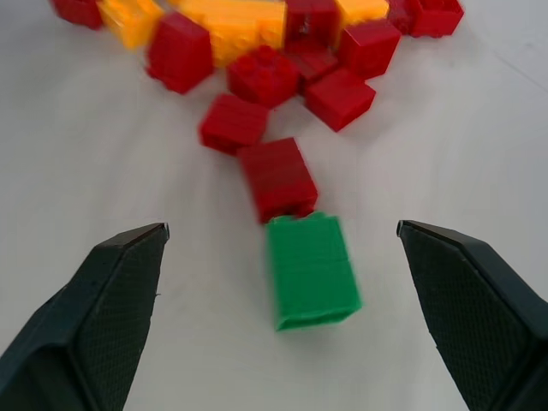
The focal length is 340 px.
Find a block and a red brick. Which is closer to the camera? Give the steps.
Block: at (312, 271), depth ≈ 13.7 cm
Red brick: at (276, 179), depth ≈ 17.1 cm
Depths: 13.7 < 17.1
Closer: block
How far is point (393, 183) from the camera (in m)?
0.191
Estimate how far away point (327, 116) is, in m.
0.205
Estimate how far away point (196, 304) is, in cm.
15.1
